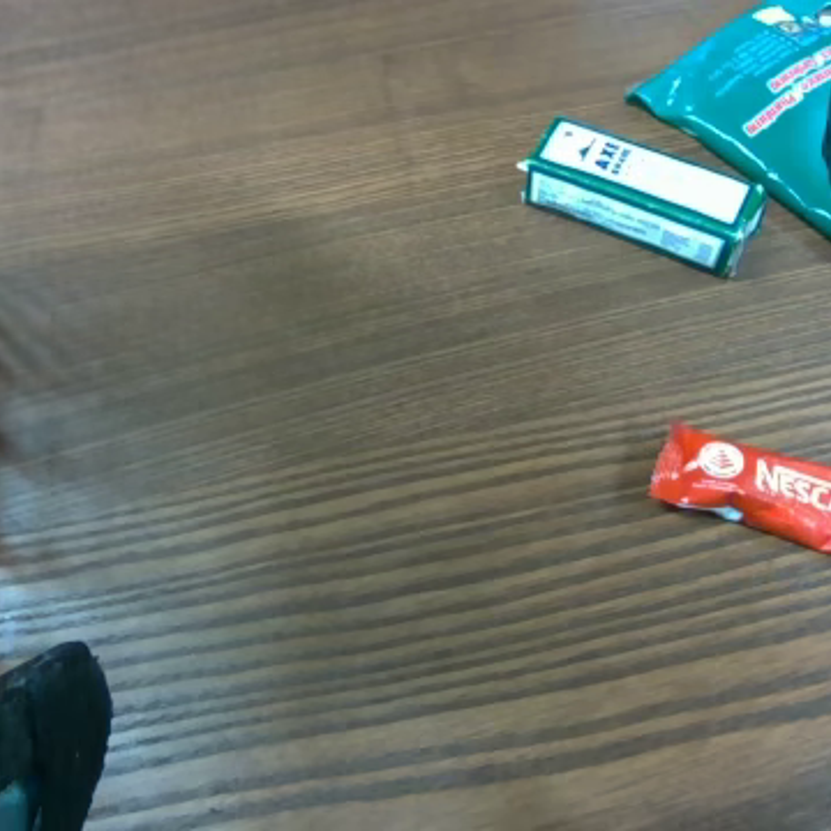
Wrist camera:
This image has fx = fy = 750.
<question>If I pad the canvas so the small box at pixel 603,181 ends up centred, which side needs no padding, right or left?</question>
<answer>left</answer>
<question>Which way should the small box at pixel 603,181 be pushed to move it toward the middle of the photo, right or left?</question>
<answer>left</answer>
